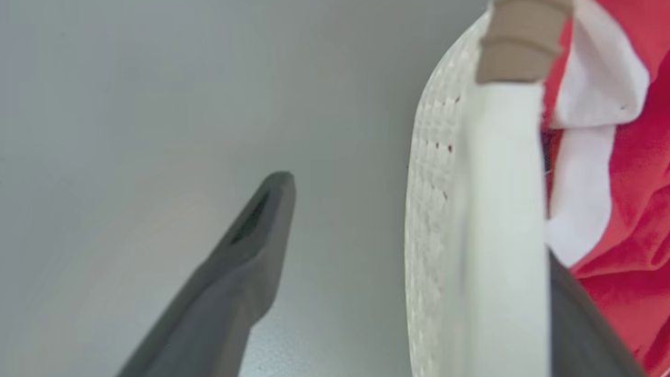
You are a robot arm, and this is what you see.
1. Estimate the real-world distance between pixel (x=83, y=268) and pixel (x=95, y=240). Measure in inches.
0.6
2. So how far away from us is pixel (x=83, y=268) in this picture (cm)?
20.6
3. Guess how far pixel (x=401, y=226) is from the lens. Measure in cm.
21.5
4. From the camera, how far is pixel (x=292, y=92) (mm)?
200
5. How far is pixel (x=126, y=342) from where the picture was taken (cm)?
21.3
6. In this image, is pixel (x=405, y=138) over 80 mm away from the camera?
yep
